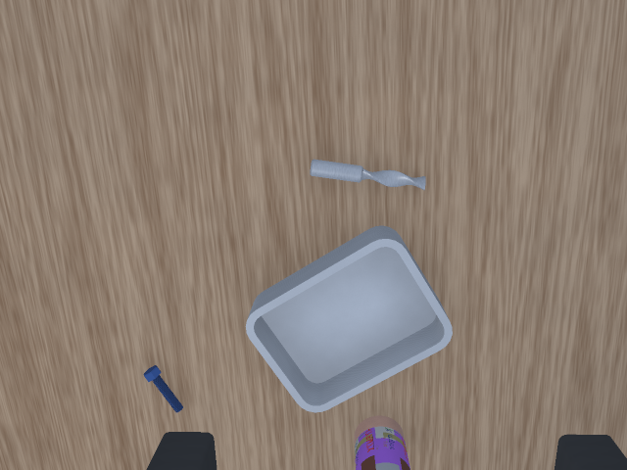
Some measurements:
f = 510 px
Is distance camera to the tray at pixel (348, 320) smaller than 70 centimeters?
yes

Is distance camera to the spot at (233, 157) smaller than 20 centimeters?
no

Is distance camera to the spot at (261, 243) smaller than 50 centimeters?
yes

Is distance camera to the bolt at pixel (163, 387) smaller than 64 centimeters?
yes

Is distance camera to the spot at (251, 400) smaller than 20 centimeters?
no

